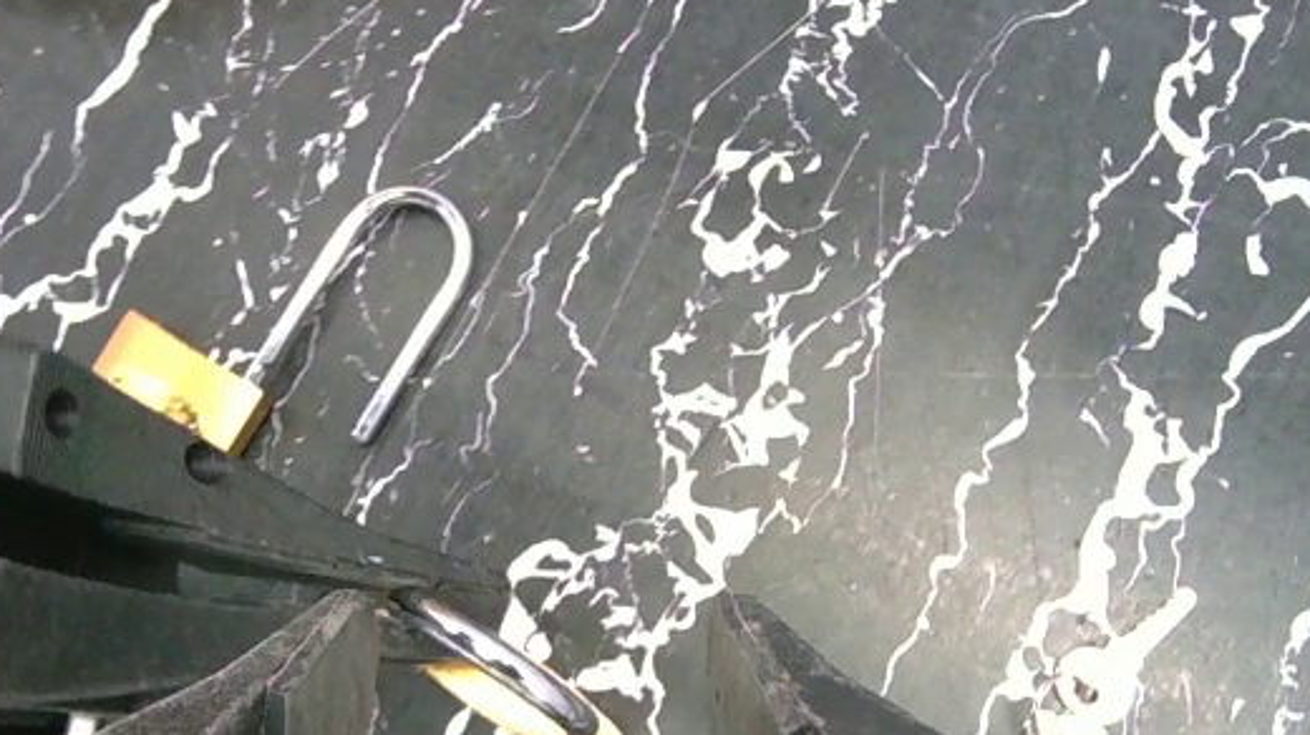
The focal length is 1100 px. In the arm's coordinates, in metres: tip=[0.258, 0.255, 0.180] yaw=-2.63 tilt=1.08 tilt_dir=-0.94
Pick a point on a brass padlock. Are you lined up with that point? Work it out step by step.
Brass padlock: pixel (217, 401)
Spot straight below the gripper: (695, 660)
Offset right in the image ≈ -0.143 m
Offset up in the image ≈ 0.082 m
Image right, in the arm's axes = (cos(yaw), sin(yaw)) = (cos(-2.63), sin(-2.63)) = (-0.872, -0.490)
Image up, in the arm's axes = (-sin(yaw), cos(yaw)) = (0.490, -0.872)
Move = offset right × image right + offset up × image up = -0.143 × (-0.872, -0.490) + 0.082 × (0.490, -0.872) = (0.165, -0.001) m
Goal = tip + move = (0.258, 0.255) + (0.165, -0.001) = (0.423, 0.254) m
Distance to move = √(0.165² + (-0.001)²) = 0.165 m
Lined up (within 0.02 m)? 0.165 ≥ 0.02, so no
